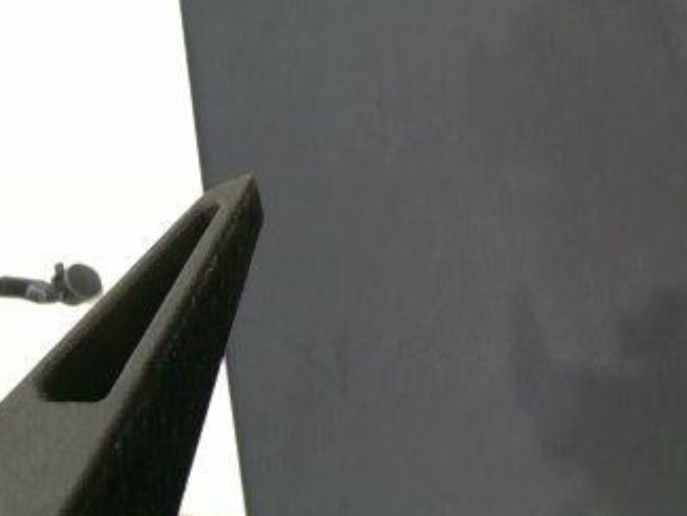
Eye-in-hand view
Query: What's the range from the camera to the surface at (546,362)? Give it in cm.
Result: ~34.1 centimeters.
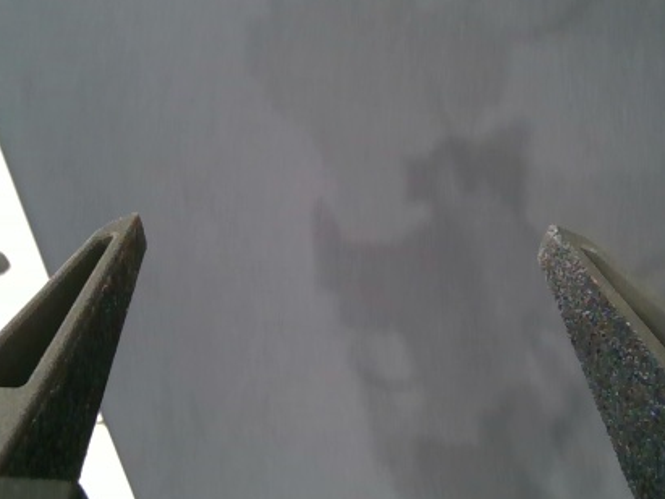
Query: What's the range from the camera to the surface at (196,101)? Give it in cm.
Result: ~30.2 centimeters.
